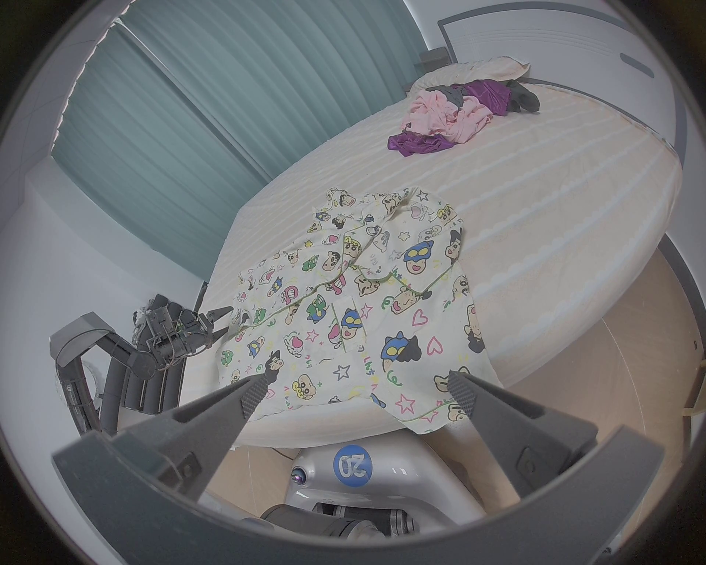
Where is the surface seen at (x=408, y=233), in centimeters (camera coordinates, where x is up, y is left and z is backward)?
(9.3, -10.3, -34.0)

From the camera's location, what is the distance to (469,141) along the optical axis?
389 mm

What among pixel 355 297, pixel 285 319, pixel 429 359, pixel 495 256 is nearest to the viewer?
pixel 429 359

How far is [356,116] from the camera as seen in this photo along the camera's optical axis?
1.24 metres

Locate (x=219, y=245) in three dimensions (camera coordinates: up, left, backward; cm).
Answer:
(42.6, 152.6, -188.8)

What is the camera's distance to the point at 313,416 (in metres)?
0.26

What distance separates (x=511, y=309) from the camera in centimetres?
19.3

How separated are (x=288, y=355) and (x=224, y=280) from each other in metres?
0.59

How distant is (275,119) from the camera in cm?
112.3

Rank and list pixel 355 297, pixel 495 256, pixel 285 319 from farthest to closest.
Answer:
pixel 285 319
pixel 355 297
pixel 495 256

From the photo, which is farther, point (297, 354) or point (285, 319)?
point (285, 319)

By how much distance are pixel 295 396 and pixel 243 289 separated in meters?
0.41

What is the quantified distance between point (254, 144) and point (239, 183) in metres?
0.39

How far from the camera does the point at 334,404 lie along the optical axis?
246 mm

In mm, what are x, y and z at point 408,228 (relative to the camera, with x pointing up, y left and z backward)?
(103, -106, -346)

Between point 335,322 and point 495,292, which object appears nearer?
point 495,292

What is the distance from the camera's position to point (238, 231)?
988 millimetres

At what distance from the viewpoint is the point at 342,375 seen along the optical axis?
10.24 inches

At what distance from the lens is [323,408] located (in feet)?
0.82

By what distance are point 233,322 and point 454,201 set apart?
24.48 inches

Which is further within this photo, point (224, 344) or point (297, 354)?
point (224, 344)

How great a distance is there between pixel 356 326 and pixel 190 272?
2737mm

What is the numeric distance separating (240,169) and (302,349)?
68.89 inches
